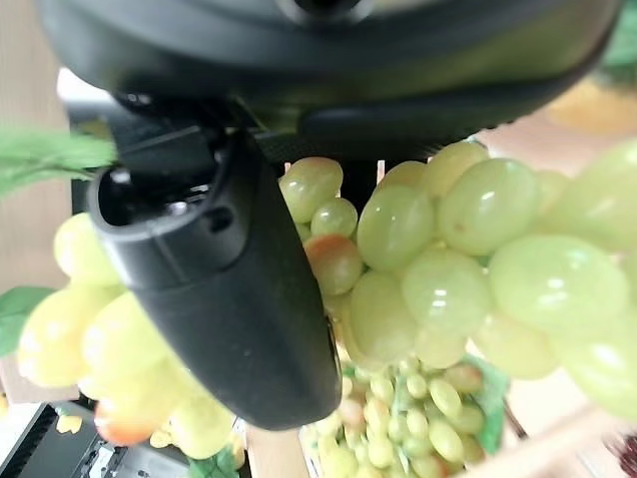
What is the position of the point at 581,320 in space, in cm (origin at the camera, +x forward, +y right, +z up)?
(6.5, 5.6, -1.7)

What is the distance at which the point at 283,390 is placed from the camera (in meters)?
0.071

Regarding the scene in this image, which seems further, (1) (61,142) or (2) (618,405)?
(1) (61,142)

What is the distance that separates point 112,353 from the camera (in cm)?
7.7

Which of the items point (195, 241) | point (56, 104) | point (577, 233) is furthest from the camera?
point (56, 104)

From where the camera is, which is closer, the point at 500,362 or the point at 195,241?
the point at 195,241

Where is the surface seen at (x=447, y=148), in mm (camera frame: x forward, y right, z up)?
(87, 36, 26)

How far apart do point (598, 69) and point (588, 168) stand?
73 millimetres

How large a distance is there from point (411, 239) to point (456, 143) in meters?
0.029

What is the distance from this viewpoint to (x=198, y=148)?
53mm

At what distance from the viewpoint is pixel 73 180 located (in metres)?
0.160

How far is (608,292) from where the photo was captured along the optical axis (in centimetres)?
6.3

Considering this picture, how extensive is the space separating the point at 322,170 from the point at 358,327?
0.051 metres

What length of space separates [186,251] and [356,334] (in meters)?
0.057

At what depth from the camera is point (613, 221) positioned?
69mm

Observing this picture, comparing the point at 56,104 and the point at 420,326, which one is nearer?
the point at 420,326

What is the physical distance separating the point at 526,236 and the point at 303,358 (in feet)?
0.208

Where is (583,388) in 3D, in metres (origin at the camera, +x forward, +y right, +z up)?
(0.067, 0.060, -0.034)

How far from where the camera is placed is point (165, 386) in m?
0.085

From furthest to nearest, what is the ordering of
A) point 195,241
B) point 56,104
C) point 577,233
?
point 56,104 → point 577,233 → point 195,241

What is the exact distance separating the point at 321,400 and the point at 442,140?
0.240ft

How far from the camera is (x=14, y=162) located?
8.4 cm

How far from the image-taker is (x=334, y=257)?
0.089m
